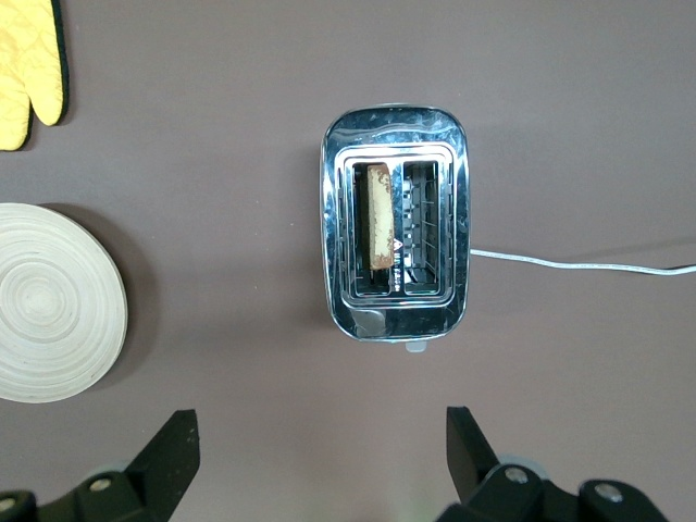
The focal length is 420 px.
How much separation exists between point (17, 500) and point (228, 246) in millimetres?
548

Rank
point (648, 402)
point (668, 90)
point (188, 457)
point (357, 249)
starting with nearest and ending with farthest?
point (188, 457)
point (357, 249)
point (668, 90)
point (648, 402)

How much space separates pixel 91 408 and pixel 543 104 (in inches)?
32.98

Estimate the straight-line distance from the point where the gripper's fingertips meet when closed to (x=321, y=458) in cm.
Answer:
58.3

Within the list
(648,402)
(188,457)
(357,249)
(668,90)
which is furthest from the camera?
(648,402)

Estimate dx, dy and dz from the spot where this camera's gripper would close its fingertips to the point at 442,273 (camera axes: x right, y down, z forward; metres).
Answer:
(0.109, -0.048, 0.289)

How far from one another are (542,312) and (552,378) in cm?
11.0

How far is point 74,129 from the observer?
0.608 m

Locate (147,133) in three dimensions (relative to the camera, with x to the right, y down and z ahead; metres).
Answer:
(-0.295, -0.188, 0.606)

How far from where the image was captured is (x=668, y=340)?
63.4 centimetres

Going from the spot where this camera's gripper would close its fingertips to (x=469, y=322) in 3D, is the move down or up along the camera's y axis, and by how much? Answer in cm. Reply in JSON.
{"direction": "down", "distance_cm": 3.1}

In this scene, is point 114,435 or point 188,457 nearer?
point 188,457

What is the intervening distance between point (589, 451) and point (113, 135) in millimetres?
880

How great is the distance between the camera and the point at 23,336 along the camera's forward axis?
0.645m

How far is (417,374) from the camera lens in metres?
0.655

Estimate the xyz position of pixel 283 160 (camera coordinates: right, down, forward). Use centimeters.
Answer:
(-9.7, -14.8, 60.6)

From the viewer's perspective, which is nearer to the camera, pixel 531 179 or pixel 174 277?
pixel 531 179

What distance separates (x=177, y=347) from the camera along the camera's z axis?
0.660m

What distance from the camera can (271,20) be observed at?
576 mm

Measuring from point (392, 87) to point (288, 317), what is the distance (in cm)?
36.6

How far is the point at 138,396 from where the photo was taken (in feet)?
2.220

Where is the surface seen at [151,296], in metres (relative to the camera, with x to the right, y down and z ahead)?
(-0.308, 0.052, 0.648)

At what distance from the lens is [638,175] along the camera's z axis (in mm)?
595

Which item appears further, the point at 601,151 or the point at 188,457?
the point at 601,151

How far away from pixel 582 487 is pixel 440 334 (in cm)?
36.4

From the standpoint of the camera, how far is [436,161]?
0.427 meters

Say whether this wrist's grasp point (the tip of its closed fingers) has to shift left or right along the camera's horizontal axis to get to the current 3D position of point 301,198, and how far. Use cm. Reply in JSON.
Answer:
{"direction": "left", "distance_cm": 6.0}
